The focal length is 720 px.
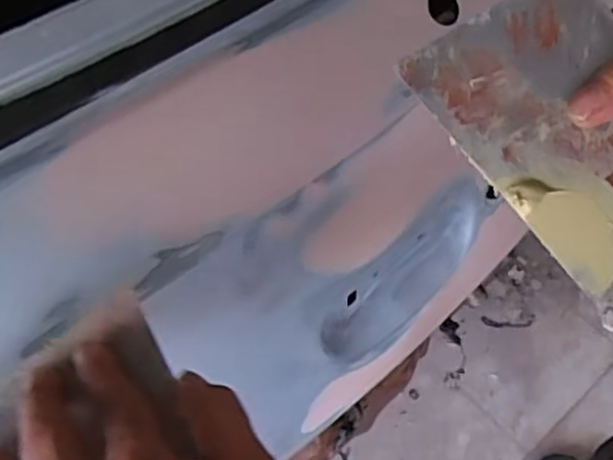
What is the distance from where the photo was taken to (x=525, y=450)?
1.323 m

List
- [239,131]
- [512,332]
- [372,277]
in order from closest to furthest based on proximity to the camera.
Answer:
[239,131], [372,277], [512,332]

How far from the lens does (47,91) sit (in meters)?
0.410

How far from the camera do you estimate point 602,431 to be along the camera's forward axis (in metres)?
1.316

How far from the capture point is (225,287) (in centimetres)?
46.3

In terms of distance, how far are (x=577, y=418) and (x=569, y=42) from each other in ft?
3.855

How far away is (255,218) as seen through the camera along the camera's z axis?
0.443m

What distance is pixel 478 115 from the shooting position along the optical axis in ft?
1.078

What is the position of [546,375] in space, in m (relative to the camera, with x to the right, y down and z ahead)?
(0.476, 0.287, 1.390)

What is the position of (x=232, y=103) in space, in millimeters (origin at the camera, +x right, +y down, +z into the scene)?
(-44, -77, 438)

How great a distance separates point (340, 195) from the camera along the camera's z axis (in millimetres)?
478

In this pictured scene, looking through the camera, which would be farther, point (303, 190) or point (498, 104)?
point (303, 190)

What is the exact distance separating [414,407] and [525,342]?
0.267 meters

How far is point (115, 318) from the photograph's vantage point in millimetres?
386

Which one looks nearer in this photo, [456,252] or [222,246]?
[222,246]

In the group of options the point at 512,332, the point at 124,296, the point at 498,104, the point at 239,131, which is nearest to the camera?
the point at 498,104

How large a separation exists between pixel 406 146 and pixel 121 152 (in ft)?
0.607

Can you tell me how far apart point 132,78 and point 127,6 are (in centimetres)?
4.1

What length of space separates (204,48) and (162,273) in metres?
0.135

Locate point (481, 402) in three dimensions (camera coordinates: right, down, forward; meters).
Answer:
(0.339, 0.330, 1.372)

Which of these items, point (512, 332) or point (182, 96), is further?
point (512, 332)

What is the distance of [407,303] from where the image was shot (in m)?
0.618

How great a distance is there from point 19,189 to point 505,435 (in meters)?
1.144
